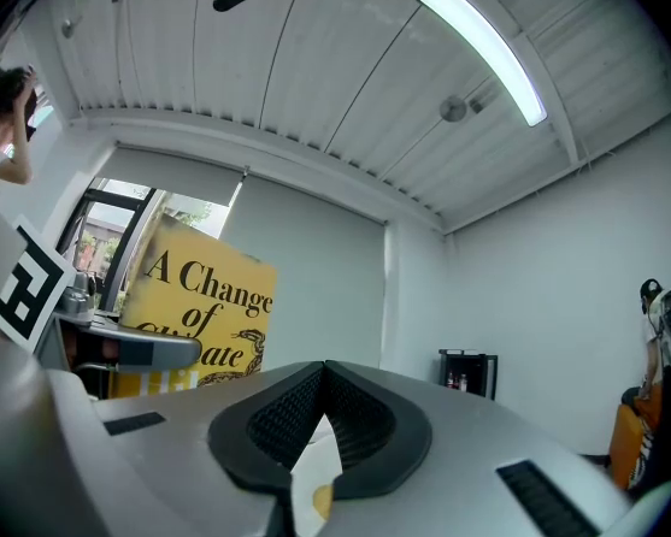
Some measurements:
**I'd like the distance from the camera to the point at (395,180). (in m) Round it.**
Its depth is about 2.1 m.

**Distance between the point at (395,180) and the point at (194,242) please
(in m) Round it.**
Looks like 2.4 m.

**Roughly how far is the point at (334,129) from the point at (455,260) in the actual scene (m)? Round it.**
It comes to 2.2 m.

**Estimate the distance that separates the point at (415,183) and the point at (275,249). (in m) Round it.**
Approximately 1.8 m.

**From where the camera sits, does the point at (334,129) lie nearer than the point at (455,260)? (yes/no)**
yes

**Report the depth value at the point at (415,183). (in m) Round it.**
I'd say 2.1 m.

